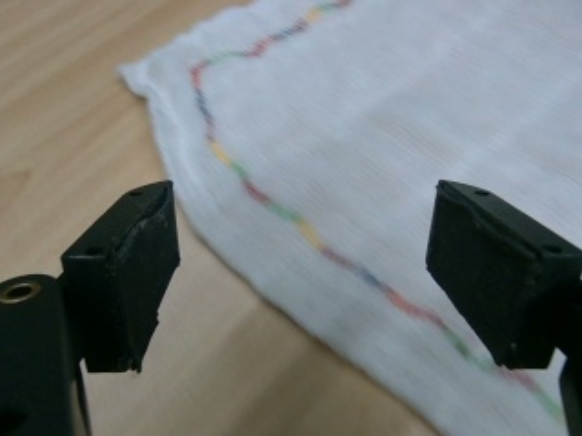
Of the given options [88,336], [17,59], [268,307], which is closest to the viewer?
[88,336]

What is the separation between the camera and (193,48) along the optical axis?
190mm

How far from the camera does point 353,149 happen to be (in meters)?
0.16

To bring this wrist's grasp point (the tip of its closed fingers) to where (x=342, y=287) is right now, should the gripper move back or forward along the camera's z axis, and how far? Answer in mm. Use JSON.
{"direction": "forward", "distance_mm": 25}

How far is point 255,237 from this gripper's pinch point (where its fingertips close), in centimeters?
3.9

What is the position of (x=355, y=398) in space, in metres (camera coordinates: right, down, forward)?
(0.020, 0.056, 0.123)

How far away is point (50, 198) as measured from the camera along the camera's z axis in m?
0.15

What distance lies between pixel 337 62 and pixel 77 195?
129 millimetres

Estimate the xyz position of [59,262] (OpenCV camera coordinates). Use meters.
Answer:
(-0.086, 0.017, 0.143)

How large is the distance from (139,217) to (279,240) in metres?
0.07

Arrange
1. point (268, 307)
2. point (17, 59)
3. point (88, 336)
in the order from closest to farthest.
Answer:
point (88, 336) < point (268, 307) < point (17, 59)

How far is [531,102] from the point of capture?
0.17 metres

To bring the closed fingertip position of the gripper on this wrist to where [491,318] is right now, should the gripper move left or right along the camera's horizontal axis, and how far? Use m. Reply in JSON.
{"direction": "right", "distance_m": 0.036}

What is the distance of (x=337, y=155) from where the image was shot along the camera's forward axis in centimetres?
16.2

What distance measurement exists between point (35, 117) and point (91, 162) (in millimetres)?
41

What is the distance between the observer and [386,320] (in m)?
0.13

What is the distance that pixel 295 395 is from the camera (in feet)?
0.40

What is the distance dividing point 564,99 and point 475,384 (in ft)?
0.43

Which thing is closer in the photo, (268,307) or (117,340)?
(117,340)

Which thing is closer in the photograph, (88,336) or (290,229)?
(88,336)

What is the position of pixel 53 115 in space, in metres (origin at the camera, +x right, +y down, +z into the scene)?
(-0.107, -0.046, 0.173)

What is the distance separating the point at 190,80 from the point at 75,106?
5.3cm

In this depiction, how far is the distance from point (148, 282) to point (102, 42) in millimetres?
162

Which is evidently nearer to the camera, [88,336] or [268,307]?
[88,336]

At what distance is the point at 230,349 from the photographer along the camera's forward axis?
0.424 ft

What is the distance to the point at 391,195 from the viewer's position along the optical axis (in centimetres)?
15.4

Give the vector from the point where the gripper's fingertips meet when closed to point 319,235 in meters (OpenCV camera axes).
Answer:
(0.004, 0.000, 0.034)
